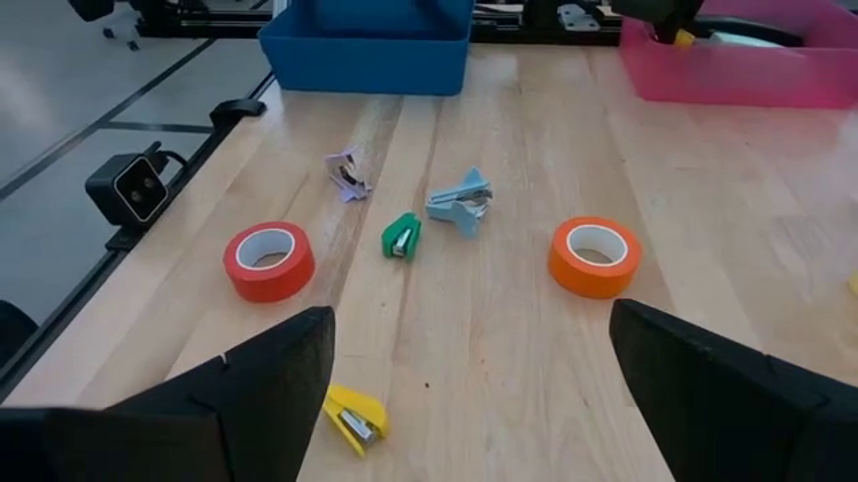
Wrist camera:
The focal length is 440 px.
Q1. From the gripper camera's point of view, where exactly is the orange tape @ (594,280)? Please answer with x, y, z in centimetres using the axes x right, y up, z backward.
A1. (11.1, -2.5, -29.5)

Q2. Taking the camera as the origin, where is the yellow stapler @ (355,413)? Express it as x, y, z in centimetres along x right, y up, z backward.
A2. (-4.1, -9.3, -23.6)

Q3. Determine the 3D coordinates of the light blue staple remover in the camera frame, defined as x right, y up, z backward, and express them in centimetres.
A3. (2.1, 3.0, -34.5)

